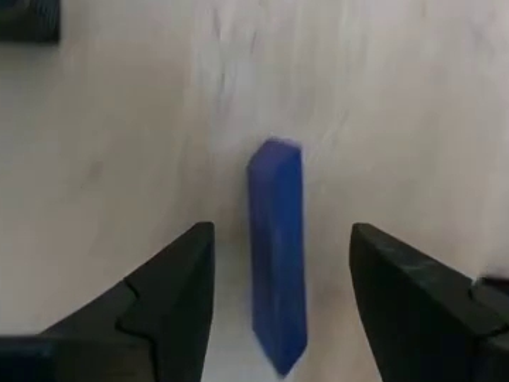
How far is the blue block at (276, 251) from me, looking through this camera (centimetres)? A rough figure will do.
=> 10 centimetres.
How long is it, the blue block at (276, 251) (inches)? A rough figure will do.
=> 2 inches.
